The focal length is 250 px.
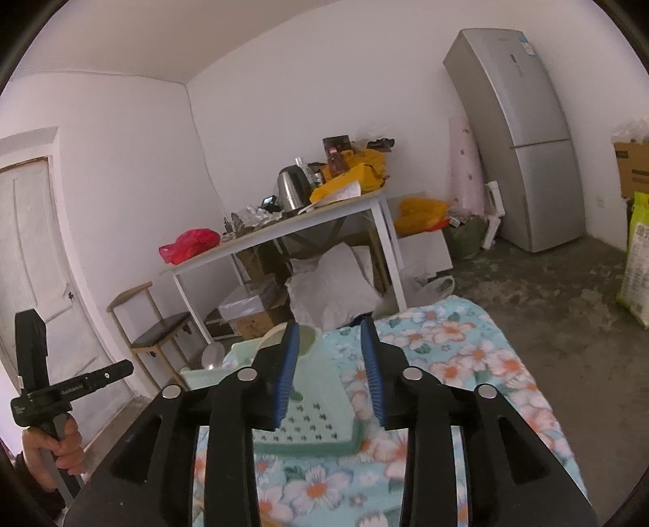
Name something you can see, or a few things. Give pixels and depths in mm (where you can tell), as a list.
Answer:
- basket [321, 397]: 215 mm
- cream spoon [280, 337]

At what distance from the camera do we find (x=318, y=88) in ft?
5.774

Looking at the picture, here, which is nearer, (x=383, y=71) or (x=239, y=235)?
(x=239, y=235)

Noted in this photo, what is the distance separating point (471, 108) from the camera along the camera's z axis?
54.91 inches

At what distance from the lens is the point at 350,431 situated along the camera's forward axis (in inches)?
8.62

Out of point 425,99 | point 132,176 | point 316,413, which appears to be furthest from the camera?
point 425,99

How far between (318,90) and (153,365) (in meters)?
2.491

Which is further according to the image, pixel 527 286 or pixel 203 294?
pixel 203 294

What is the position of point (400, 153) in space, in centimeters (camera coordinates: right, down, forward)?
(55.7, -91.7, 181.7)

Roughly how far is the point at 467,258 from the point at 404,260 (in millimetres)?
570

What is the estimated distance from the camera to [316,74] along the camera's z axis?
67.63 inches

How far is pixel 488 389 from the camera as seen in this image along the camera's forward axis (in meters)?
0.065

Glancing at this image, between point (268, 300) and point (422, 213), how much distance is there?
125.7cm

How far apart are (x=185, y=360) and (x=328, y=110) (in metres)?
2.296

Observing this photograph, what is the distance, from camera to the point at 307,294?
1.392m

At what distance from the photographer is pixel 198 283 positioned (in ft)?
6.233

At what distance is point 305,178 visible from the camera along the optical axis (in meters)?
0.964

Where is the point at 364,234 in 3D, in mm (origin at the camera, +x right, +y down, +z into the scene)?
(230, -224, 1731)
